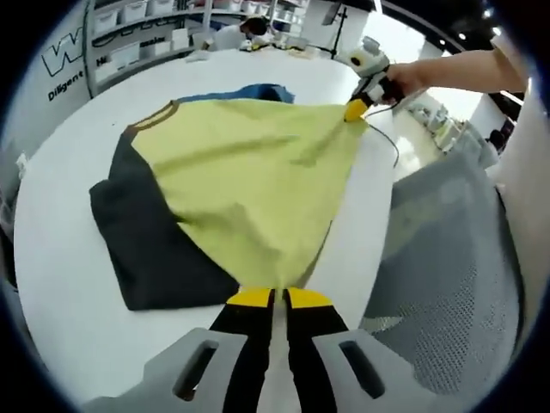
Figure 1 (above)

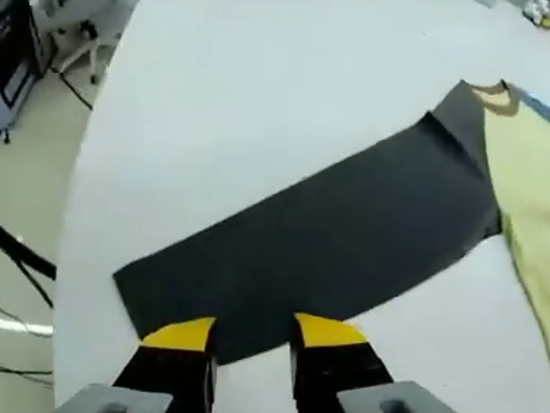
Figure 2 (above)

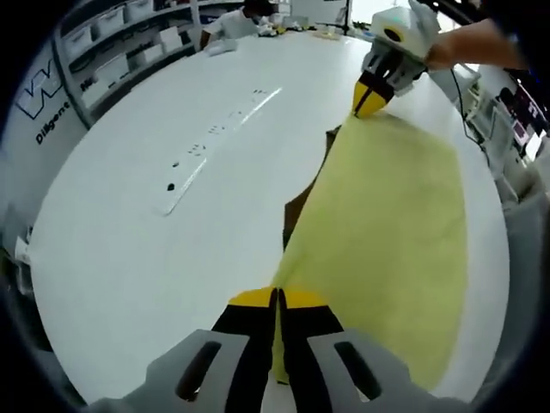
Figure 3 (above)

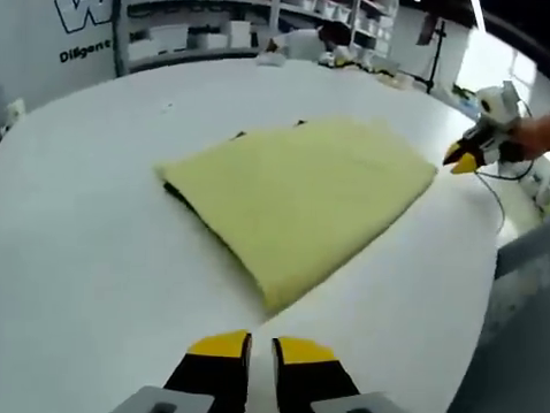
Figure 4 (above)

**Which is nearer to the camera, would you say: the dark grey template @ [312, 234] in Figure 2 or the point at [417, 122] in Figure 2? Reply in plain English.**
In the depth comparison of the dark grey template @ [312, 234] in Figure 2 and the point at [417, 122] in Figure 2, the closer one is the dark grey template @ [312, 234] in Figure 2.

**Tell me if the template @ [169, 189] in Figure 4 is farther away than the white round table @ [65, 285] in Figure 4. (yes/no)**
yes

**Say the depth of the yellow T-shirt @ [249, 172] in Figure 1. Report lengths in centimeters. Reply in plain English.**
Seen from the camera, the yellow T-shirt @ [249, 172] in Figure 1 lies at a depth of 22.5 centimetres.

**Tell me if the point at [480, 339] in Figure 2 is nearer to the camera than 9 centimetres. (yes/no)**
no

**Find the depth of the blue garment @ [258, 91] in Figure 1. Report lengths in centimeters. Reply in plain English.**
The depth of the blue garment @ [258, 91] in Figure 1 is 34.9 centimetres.

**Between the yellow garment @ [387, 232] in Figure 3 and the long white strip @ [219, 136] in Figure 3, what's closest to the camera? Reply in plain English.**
The yellow garment @ [387, 232] in Figure 3 and the long white strip @ [219, 136] in Figure 3 differ in depth, and the closer of them is the yellow garment.

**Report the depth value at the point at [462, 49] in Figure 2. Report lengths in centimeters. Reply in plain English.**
The camera is separated from the point at [462, 49] in Figure 2 by 41.3 centimetres.

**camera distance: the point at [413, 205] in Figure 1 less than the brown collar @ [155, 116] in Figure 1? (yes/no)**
yes

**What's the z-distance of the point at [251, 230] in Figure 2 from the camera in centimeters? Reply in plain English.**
The image puts the point at [251, 230] in Figure 2 at a depth of 21.7 centimetres.

